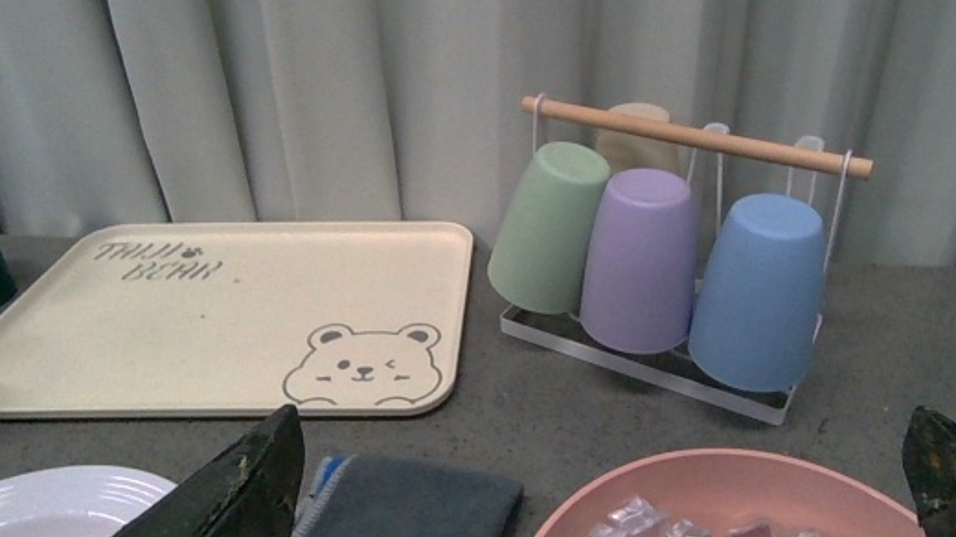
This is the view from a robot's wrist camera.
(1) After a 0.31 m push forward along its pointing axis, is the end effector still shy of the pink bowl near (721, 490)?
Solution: Nope.
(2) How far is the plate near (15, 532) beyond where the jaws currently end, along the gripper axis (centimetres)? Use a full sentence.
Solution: Depth-wise, along the approach, the plate near (15, 532) lies in front of the fingers by 19.2 cm.
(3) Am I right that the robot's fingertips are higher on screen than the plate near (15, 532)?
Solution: Yep.
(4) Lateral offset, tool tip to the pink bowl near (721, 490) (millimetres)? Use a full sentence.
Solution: The TCP must translate sideways to align with the pink bowl near (721, 490), by 83 mm right.
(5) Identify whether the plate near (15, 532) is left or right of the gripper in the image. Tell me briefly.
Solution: The plate near (15, 532) is positioned to the gripper's left.
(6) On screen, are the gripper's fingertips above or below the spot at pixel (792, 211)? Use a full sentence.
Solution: In the photo, the gripper's fingertips are below the spot at pixel (792, 211).
